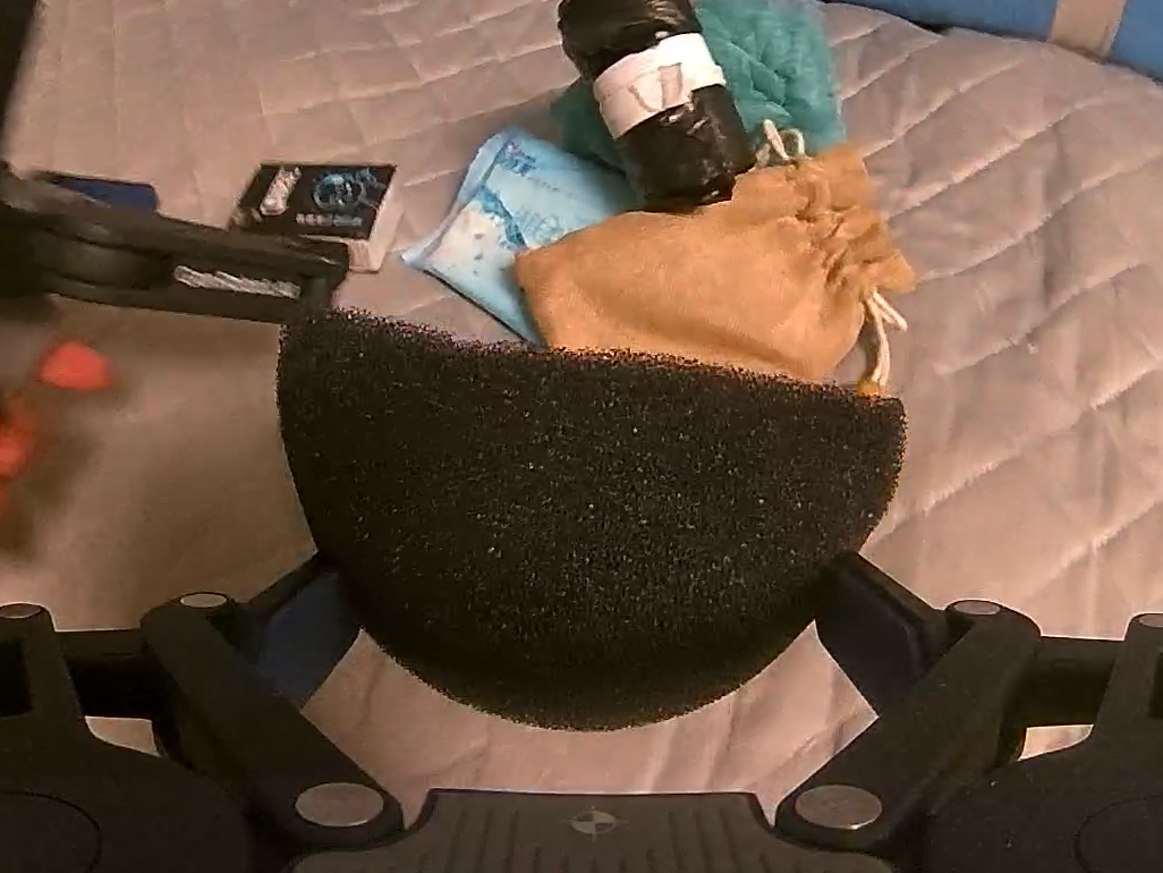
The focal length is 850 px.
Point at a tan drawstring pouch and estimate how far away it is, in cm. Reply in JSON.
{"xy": [770, 280], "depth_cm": 28.0}
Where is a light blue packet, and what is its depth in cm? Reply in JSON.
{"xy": [524, 193], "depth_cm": 33.1}
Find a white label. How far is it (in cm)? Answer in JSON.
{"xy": [656, 81], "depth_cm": 26.8}
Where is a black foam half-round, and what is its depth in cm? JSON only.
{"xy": [575, 541], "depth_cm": 12.4}
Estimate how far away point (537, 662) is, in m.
0.123
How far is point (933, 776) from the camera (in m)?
0.065
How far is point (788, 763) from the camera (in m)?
0.208
